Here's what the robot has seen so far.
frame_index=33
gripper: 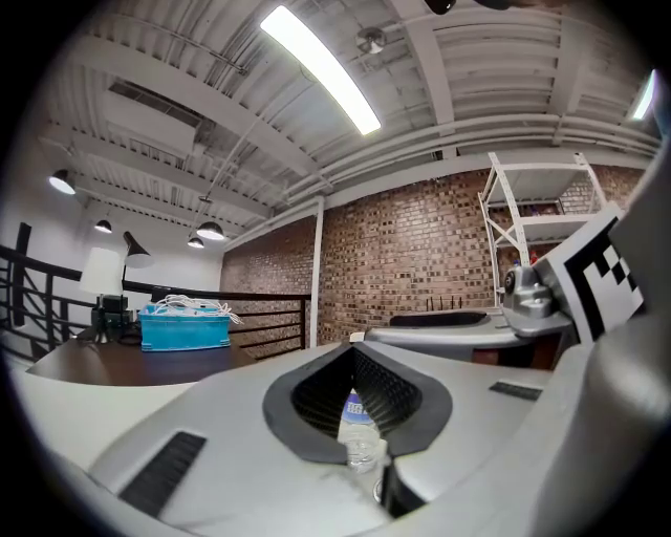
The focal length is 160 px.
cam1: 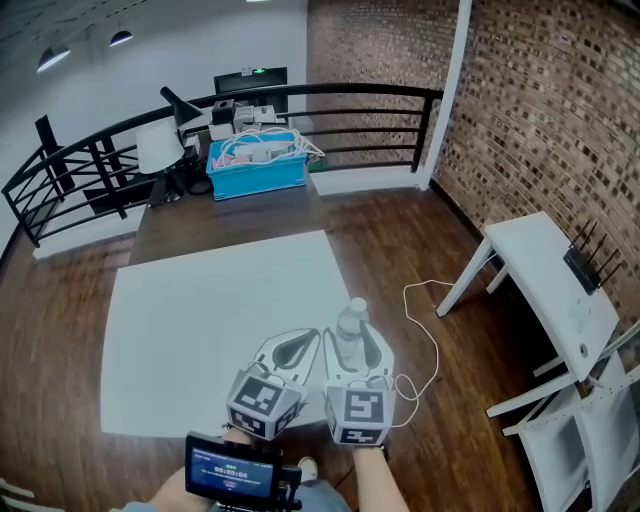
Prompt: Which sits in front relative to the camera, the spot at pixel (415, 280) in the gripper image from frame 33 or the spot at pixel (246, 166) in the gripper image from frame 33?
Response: The spot at pixel (415, 280) in the gripper image from frame 33, I think.

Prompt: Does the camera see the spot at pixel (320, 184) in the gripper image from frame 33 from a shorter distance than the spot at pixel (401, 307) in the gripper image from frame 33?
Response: No.

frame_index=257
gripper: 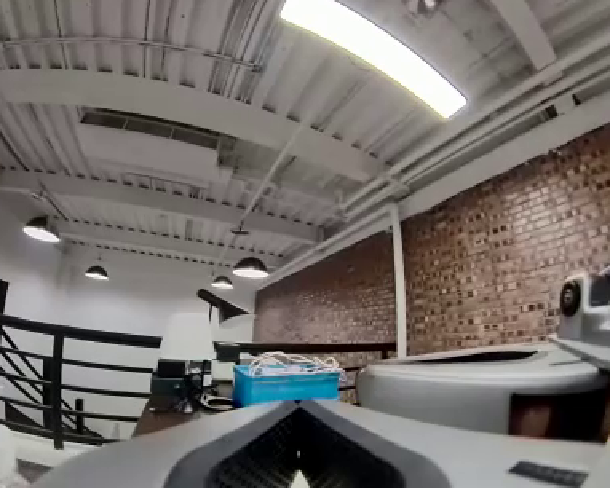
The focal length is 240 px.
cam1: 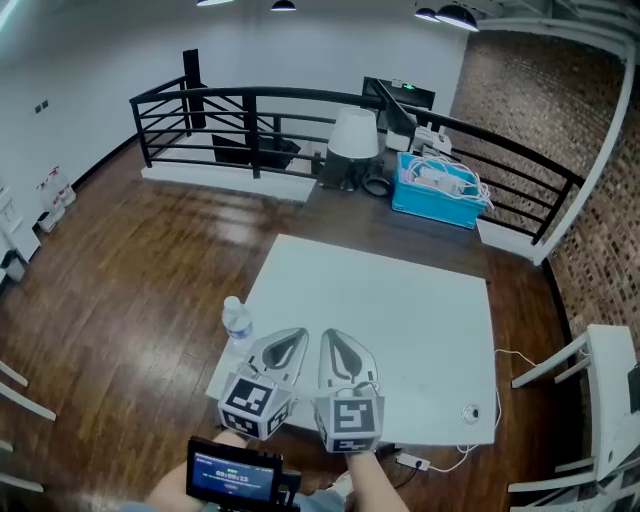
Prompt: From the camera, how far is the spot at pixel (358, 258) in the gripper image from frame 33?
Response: I'd say 6.6 ft.

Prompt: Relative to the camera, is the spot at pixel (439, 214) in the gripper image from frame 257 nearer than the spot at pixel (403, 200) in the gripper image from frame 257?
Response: Yes.

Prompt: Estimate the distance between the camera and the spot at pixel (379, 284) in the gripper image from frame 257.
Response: Roughly 9.0 ft from the viewpoint.

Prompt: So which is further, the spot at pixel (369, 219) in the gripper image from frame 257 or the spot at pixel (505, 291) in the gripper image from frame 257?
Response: The more distant is the spot at pixel (369, 219) in the gripper image from frame 257.

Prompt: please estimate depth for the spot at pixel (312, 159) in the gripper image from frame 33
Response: 6.7 ft, roughly.

